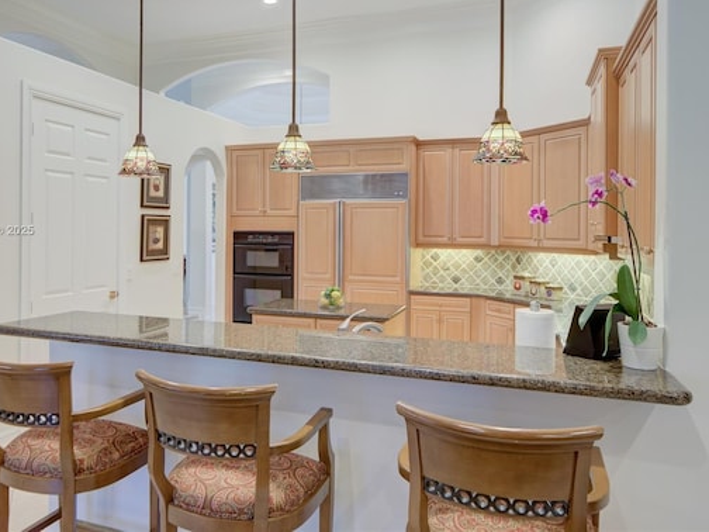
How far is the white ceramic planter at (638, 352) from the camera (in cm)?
164.2
